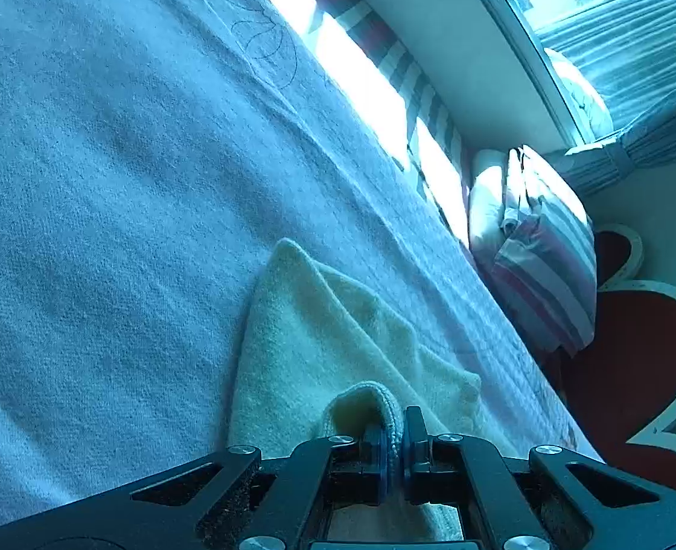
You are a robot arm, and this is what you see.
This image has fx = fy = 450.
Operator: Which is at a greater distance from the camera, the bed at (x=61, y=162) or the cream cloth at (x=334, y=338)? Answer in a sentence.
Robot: The cream cloth, it's more distant.
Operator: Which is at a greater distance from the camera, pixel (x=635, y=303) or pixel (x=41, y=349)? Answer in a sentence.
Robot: Pixel (x=635, y=303), it's more distant.
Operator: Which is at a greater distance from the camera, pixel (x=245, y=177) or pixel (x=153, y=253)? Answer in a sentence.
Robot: Pixel (x=245, y=177), it's more distant.
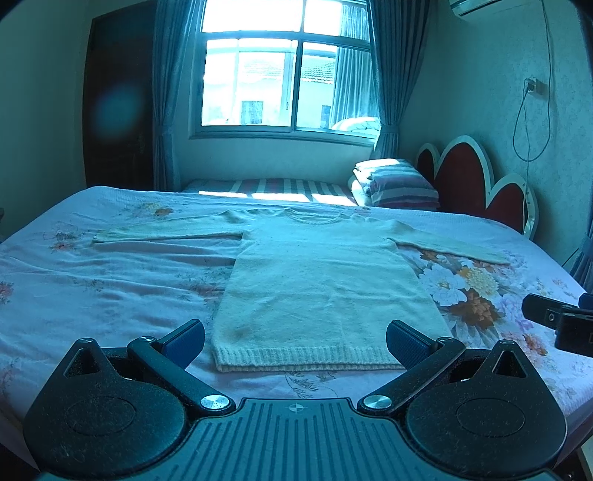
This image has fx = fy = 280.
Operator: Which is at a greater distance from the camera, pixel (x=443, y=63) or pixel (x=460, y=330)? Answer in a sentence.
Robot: Pixel (x=443, y=63), it's more distant.
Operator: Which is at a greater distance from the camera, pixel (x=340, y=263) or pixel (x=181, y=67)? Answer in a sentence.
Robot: Pixel (x=181, y=67), it's more distant.
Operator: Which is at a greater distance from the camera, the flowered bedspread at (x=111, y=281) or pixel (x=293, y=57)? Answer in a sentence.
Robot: Pixel (x=293, y=57), it's more distant.
